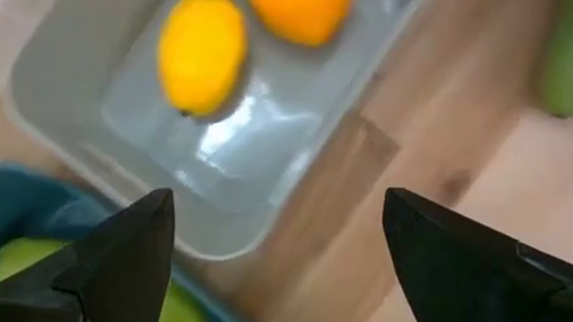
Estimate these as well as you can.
- Say whether the grey-blue tub at (x=75, y=38) is less than 8 centimetres from the pincer tips. Reply YES or NO.
- NO
